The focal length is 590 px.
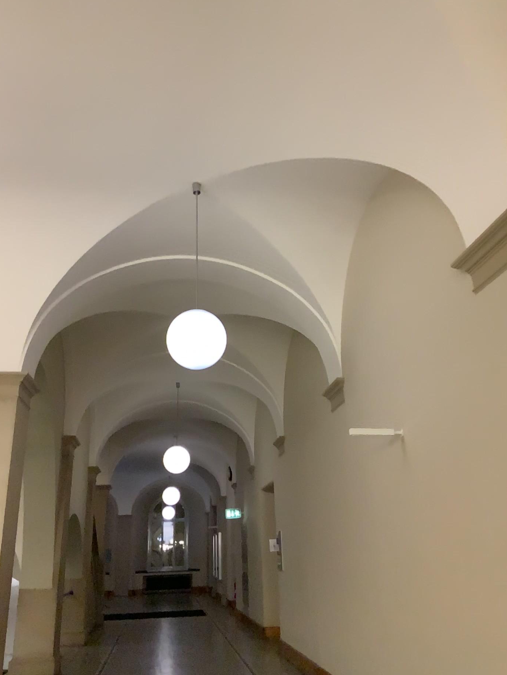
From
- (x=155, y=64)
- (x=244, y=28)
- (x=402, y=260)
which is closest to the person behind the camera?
(x=244, y=28)

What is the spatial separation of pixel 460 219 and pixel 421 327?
94 cm

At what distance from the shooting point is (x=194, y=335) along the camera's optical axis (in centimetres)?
461

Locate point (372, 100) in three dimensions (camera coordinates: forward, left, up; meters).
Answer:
(3.89, -0.79, 1.58)

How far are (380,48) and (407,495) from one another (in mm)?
3193

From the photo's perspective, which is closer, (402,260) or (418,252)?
(418,252)

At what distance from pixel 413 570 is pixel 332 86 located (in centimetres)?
353

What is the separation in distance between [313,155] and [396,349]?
171 cm

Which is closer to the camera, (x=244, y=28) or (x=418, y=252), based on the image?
(x=244, y=28)

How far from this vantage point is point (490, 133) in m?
3.42

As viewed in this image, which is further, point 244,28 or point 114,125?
point 114,125

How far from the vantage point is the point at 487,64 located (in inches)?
129

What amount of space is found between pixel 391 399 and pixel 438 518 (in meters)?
1.12

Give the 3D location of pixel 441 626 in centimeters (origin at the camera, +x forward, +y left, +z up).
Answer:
(400, -127, -195)

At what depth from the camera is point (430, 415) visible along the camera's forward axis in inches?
168

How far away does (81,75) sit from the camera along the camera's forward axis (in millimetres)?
4057

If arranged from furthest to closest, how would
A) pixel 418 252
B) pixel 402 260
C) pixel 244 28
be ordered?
pixel 402 260 → pixel 418 252 → pixel 244 28

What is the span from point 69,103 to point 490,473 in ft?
12.5

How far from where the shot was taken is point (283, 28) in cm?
367

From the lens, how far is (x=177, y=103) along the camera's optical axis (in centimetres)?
435

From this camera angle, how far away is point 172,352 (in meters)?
4.74

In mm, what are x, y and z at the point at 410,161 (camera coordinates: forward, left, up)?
(4097, -1102, 1237)

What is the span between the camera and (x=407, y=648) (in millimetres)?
4397
